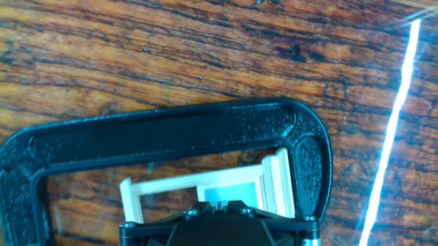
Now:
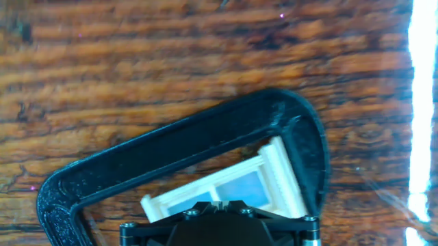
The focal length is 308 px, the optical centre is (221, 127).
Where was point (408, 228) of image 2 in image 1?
out of view
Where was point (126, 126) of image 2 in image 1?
[124, 98]
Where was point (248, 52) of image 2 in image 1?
[273, 56]
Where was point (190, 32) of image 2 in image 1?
[218, 20]
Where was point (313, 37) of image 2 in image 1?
[338, 60]
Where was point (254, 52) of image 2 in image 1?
[279, 58]
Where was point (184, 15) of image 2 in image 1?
[216, 1]
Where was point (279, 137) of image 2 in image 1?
[286, 151]
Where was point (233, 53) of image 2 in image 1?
[257, 53]
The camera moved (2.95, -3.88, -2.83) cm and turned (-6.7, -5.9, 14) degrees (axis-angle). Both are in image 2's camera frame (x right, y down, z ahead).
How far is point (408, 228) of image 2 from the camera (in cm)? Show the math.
Same point in image 1: out of view, so can't triangulate
Depth by eye ≈ 33.5 cm
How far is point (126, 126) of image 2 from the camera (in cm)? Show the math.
Same point in image 1: (124, 98)
Lens distortion: small
Without the rotation = (124, 98) rotated by (6.7, 5.9, -14) degrees = (148, 83)
Parallax in y = 83 - 126 = -43 px
Pixels from centre = 83 - 127 = -44 px
Depth = (focal length * move down - pixels from centre * move ahead) / parallax = (308 * (-3.88) - (-44) * (-2.83)) / (-43) = (-1195.04 - 124.52) / (-43) = -1319.56 / (-43) = 30.7 cm
